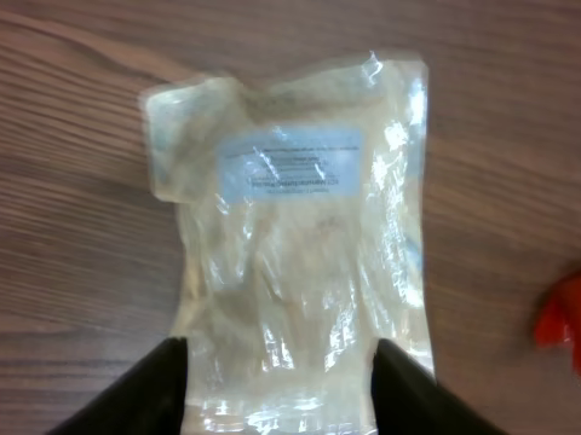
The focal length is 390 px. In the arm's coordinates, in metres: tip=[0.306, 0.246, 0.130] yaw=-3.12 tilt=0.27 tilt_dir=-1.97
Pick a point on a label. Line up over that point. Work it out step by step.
Label: at (280, 162)
Where the gripper would land: (254, 237)
Gap right in the picture ≈ 0.014 m
Gap up in the picture ≈ 0.041 m
Picture right, in the arm's axes = (cos(yaw), sin(yaw)) = (cos(-3.12), sin(-3.12)) = (-1.000, -0.022)
Picture up, in the arm's axes = (-sin(yaw), cos(yaw)) = (0.022, -1.000)
Move = gap right × picture right + gap up × picture up = 0.014 × (-1.000, -0.022) + 0.041 × (0.022, -1.000) = (-0.013, -0.041) m
New position = tip + move = (0.306, 0.246) + (-0.013, -0.041) = (0.293, 0.205) m
Distance to move = √((-0.013)² + (-0.041)²) = 0.043 m
Lined up already (within 0.02 m)? 0.043 ≥ 0.02, so no
